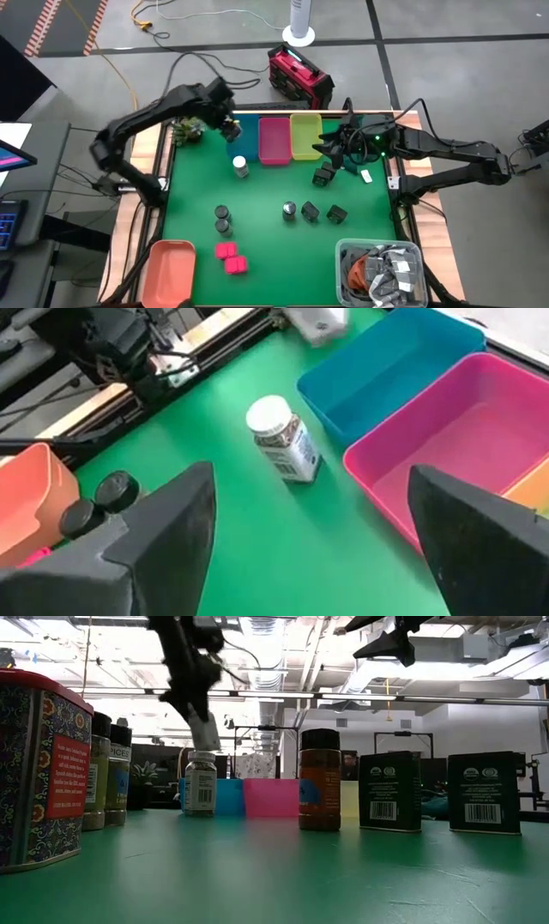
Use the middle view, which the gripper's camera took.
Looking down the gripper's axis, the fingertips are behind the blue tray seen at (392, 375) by 42 cm.
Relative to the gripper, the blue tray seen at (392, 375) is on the right.
